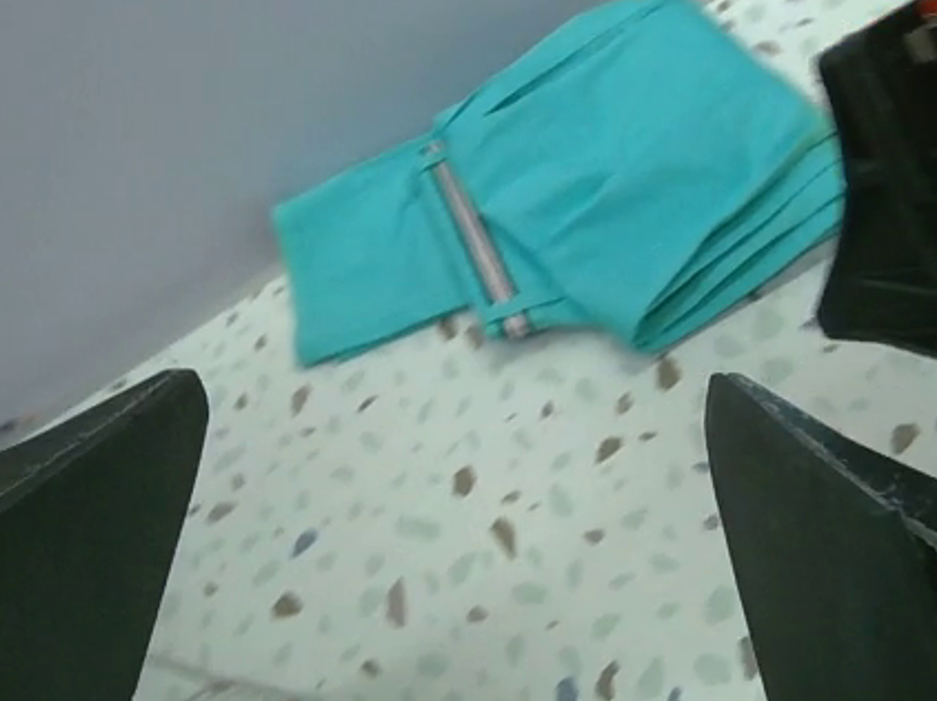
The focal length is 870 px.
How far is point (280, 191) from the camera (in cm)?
67.3
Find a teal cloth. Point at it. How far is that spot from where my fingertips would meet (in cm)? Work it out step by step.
Where the fingertips would meet: at (452, 396), depth ≈ 14.8 cm
Teal cloth: at (647, 174), depth ≈ 54.9 cm
Ahead = object depth - fingertip depth = 54.9 - 14.8 = 40.1 cm
Right of the fingertips ≈ 10.1 cm
Down from the fingertips ≈ -7.5 cm
Straight-line distance = sqrt(ahead^2 + right^2 + down^2) = sqrt(40.1^2 + 10.1^2 + (-7.5)^2) = 42.0 cm
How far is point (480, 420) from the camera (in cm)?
54.8
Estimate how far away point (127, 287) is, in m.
0.670
